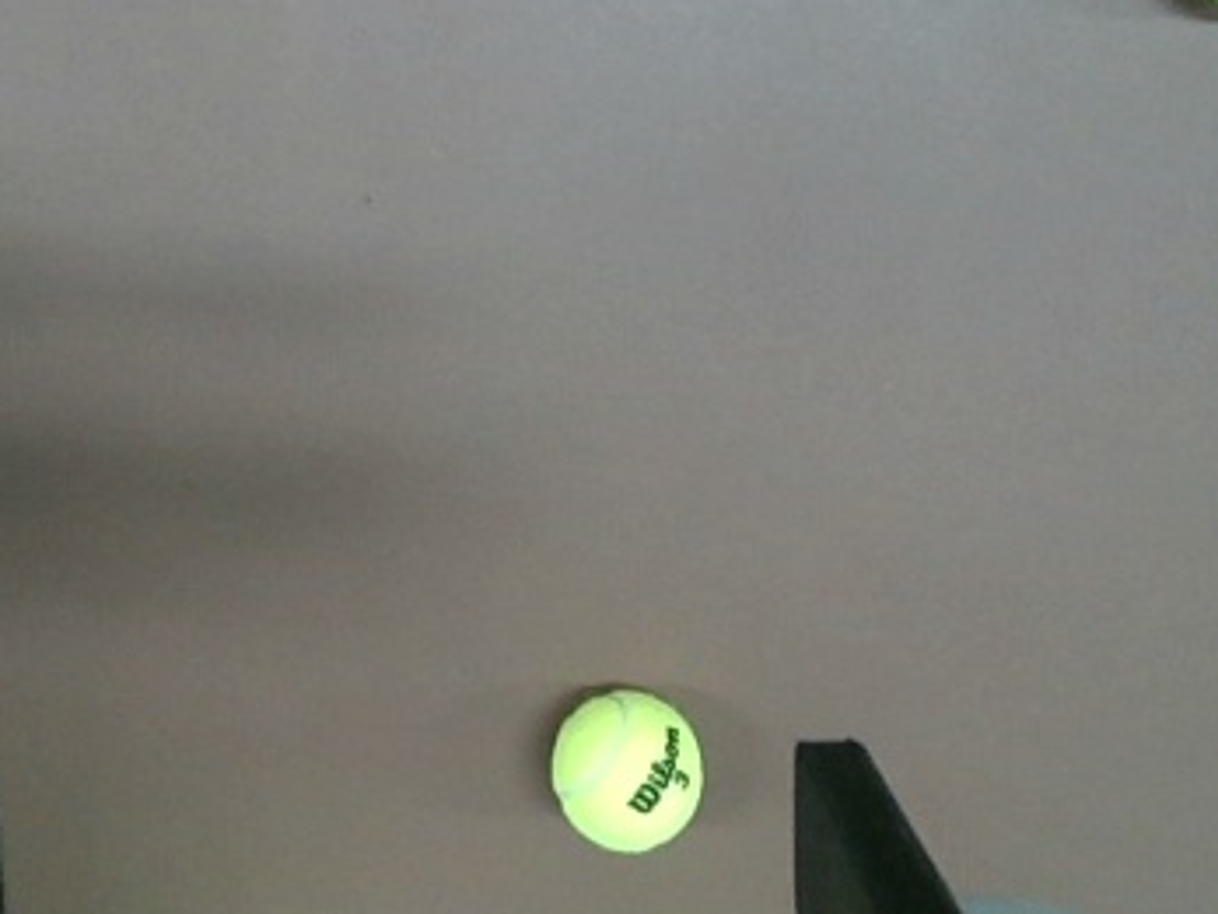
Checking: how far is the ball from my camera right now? about 0.590 m
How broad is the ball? about 0.069 m
